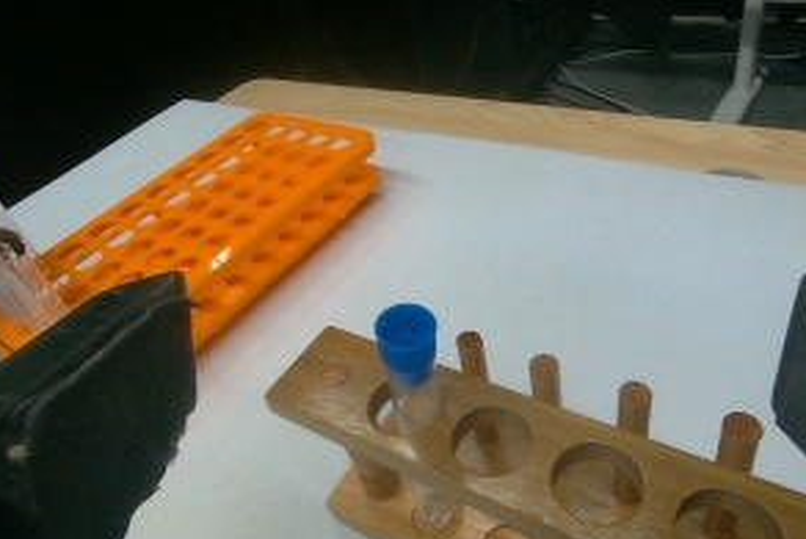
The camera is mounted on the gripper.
Any idea how wide the blue cap located at (407, 324) is? Use m. Leave out the unit. -> 0.014
What is the real-world size of the blue cap located at (407, 324) at its longest? Use m. Leave out the unit. -> 0.021
camera to the blue cap located at (407, 324) distance pls
Use m. Leave out the unit. -> 0.158
